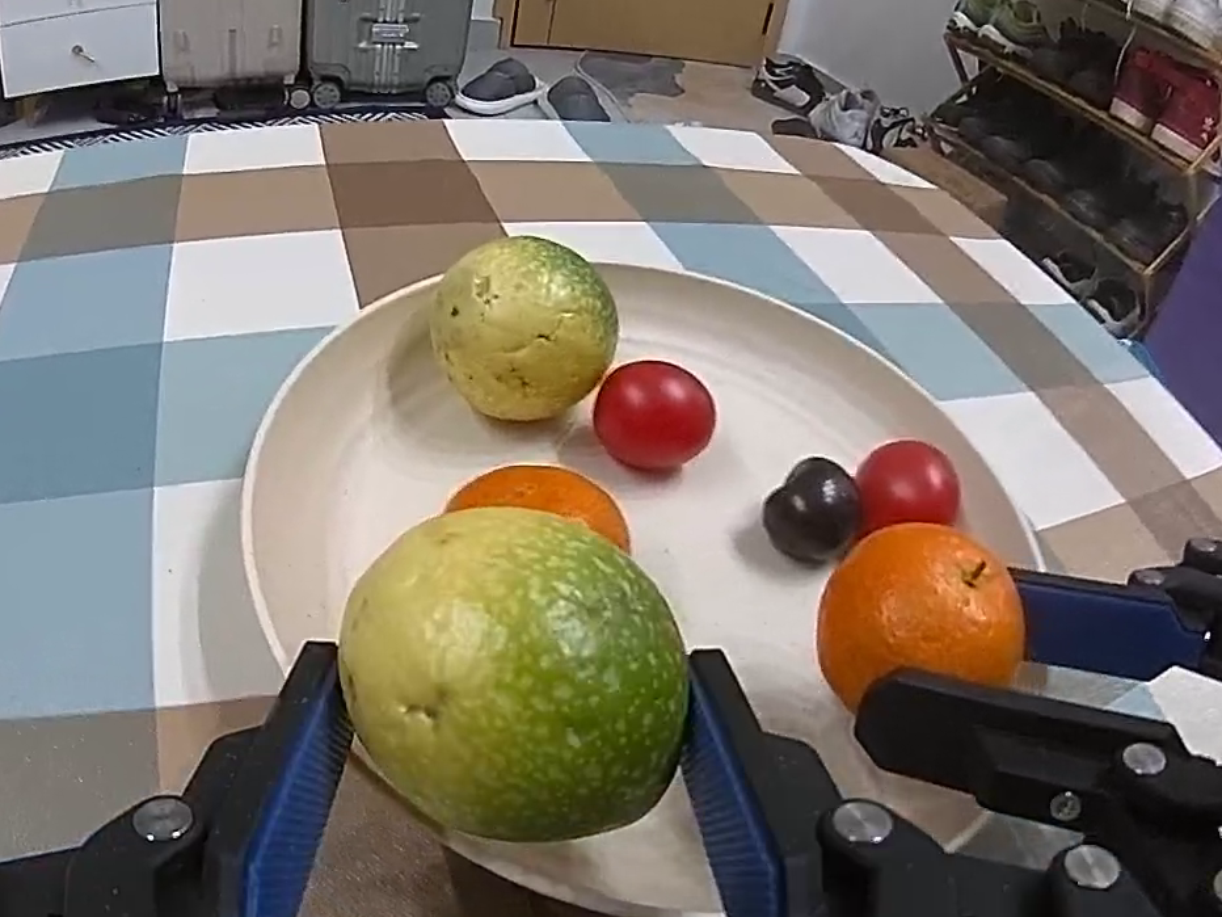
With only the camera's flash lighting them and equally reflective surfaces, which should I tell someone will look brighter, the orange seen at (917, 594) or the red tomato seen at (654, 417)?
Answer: the orange
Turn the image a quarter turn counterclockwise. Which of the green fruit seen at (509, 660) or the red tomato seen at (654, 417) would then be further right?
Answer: the green fruit
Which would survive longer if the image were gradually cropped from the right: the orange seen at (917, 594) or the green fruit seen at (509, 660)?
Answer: the green fruit
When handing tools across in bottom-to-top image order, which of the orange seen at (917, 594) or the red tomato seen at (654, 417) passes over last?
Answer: the red tomato
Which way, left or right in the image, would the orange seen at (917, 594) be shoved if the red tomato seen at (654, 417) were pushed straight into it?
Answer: right
